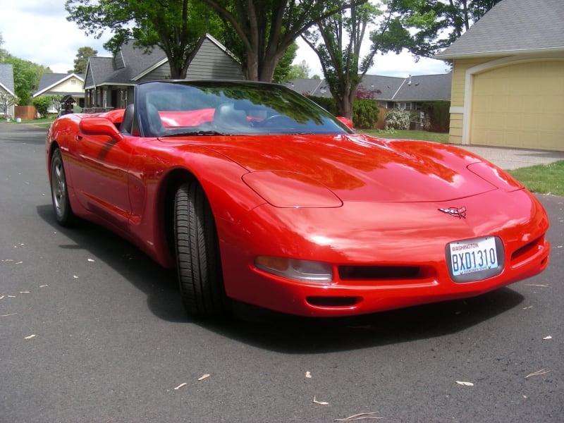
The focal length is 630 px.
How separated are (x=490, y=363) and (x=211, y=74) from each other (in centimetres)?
3693

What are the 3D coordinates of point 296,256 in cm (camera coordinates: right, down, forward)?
(6, 19, 260)

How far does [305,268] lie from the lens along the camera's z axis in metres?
2.63

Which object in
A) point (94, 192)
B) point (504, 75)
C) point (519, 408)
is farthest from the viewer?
point (504, 75)

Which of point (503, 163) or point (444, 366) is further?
point (503, 163)

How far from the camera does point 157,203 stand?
3.43m

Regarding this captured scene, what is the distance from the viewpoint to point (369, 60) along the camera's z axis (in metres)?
29.1

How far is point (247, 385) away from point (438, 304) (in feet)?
4.45

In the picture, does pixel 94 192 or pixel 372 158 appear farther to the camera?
pixel 94 192

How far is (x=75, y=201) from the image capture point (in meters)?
5.03

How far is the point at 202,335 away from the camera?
299 centimetres

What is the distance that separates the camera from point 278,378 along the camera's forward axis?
2.53 meters

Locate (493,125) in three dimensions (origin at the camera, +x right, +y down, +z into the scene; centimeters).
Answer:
(609, -246, 1806)

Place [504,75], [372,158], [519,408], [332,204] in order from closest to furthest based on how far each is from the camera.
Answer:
[519,408], [332,204], [372,158], [504,75]

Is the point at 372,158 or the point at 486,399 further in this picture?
the point at 372,158

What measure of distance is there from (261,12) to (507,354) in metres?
17.0

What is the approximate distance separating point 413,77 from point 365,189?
58.4m

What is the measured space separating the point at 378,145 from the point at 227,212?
134cm

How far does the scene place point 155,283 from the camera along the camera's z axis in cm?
391

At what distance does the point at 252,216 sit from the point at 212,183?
345 mm

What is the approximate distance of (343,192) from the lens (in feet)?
9.50

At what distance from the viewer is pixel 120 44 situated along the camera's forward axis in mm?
29203

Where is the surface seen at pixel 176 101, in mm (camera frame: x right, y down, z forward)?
(-697, -730, 4160)
